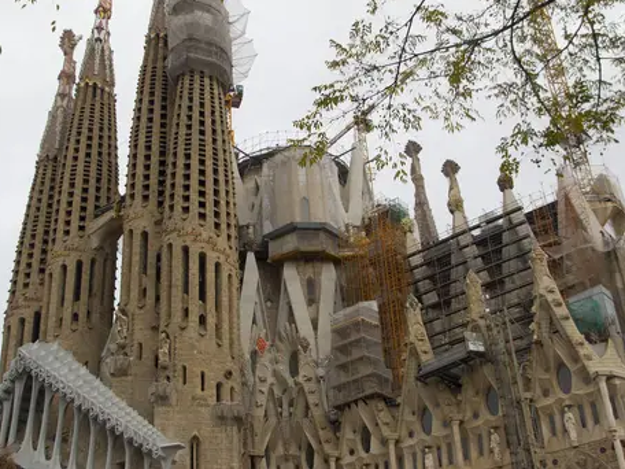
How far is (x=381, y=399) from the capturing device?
31.7 meters

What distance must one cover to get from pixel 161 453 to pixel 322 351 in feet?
38.1

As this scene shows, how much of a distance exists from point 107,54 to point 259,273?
50.1ft

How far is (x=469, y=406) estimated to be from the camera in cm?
2884

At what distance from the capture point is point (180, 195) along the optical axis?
1285 inches

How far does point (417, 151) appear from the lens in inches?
1837

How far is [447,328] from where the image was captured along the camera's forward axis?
34127mm

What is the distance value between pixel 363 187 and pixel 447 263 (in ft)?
32.1

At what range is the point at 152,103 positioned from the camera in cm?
3781

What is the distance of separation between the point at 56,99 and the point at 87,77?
3821 millimetres

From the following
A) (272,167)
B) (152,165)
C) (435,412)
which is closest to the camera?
(435,412)

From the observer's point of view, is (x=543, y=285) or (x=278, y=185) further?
(x=278, y=185)

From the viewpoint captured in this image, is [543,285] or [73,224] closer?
[543,285]

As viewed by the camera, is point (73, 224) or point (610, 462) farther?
point (73, 224)

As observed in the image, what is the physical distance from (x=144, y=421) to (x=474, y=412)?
11.4m

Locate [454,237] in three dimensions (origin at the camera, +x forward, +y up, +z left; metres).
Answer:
(36.23, -0.15, -6.28)

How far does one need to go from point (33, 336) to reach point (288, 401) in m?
11.7

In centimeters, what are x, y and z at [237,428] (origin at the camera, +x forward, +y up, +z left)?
(2869, -681, 263)

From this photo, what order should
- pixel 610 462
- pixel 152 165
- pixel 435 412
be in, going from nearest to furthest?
pixel 610 462, pixel 435 412, pixel 152 165

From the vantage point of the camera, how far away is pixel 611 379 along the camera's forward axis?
2541 cm

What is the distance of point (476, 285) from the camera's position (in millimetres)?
31121

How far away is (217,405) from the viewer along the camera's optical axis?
2852cm

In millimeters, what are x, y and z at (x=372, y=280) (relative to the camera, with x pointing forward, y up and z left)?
(37832, -2125, -2758)
